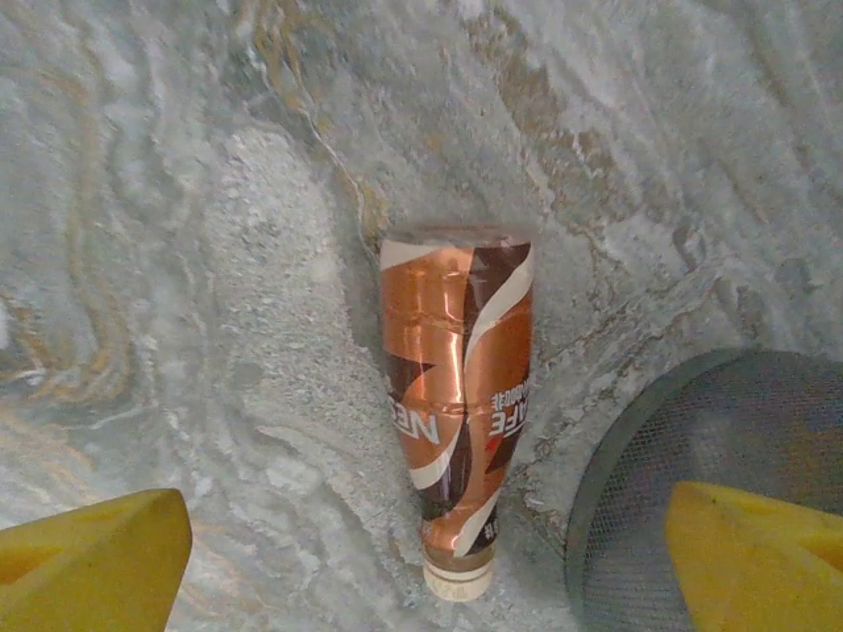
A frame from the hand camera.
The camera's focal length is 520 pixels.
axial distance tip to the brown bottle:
0.08 m
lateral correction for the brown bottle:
right
